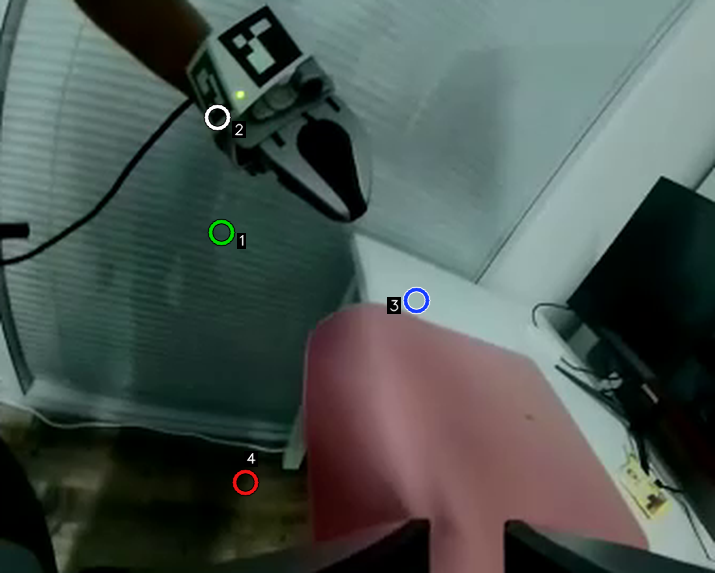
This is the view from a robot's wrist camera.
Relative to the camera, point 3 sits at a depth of 22.0 inches.
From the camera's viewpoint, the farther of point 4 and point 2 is point 4.
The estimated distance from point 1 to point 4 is 26.8 inches.
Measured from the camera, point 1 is 27.2 inches away.
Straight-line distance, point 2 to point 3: 15.5 inches.
